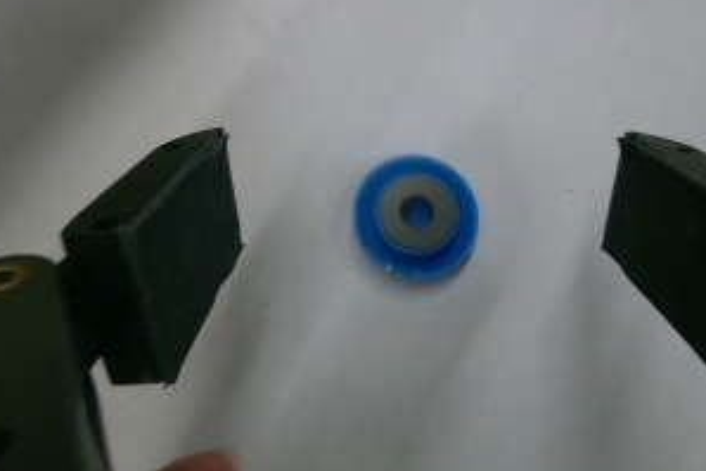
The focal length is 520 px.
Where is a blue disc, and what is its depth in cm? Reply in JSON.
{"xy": [415, 202], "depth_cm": 12.3}
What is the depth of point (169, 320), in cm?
7.9
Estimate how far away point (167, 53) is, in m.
0.133
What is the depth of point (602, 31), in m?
0.148
